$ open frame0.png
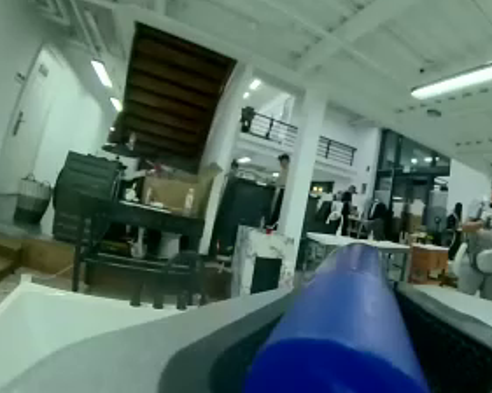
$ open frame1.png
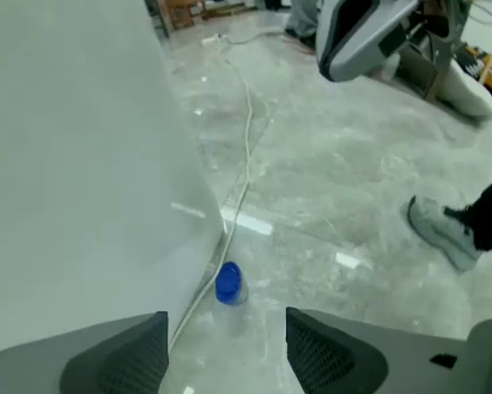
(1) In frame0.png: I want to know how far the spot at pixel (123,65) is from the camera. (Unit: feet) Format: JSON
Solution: {"result_ft": 14.2}
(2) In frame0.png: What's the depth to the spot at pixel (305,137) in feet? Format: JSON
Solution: {"result_ft": 10.1}
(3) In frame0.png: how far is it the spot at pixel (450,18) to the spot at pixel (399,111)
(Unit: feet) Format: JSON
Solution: {"result_ft": 6.9}
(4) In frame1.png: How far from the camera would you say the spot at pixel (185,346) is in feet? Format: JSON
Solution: {"result_ft": 0.9}
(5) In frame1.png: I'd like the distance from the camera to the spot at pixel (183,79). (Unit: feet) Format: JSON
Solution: {"result_ft": 3.2}
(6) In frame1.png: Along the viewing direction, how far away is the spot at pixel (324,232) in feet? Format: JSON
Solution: {"result_ft": 1.4}
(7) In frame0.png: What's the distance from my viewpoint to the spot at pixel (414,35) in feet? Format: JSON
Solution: {"result_ft": 6.0}
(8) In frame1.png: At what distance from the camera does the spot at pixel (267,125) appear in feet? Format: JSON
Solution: {"result_ft": 2.2}
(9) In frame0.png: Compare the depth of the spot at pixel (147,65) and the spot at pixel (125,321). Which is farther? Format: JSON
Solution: {"result": "spot at pixel (147,65)"}
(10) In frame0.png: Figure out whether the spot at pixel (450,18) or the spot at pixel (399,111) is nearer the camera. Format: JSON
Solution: {"result": "spot at pixel (450,18)"}
